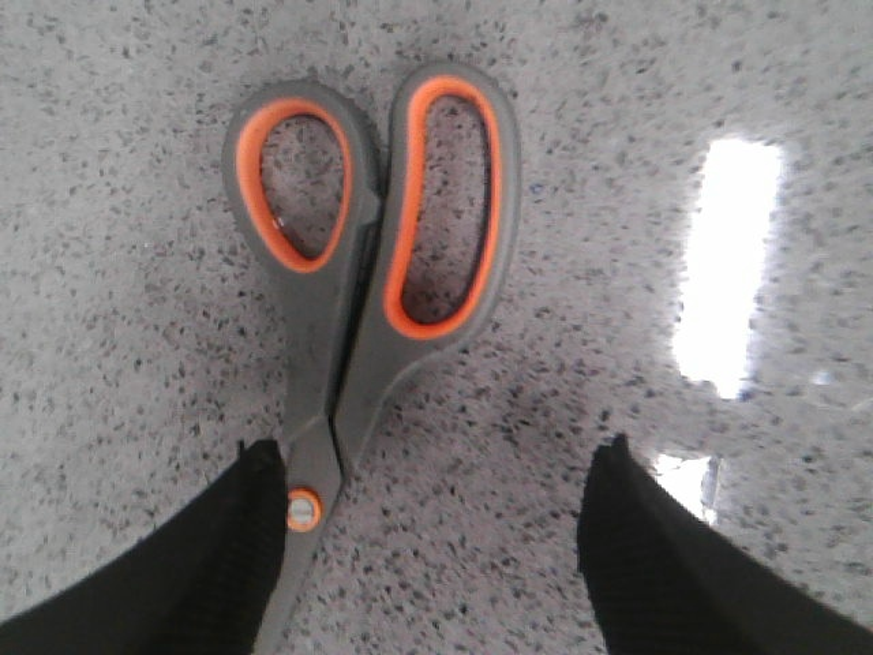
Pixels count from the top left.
1. How would the gripper need to translate, in its own coordinates, for its tips to touch the scissors?
0.020 metres left / 0.000 metres up / 0.063 metres forward
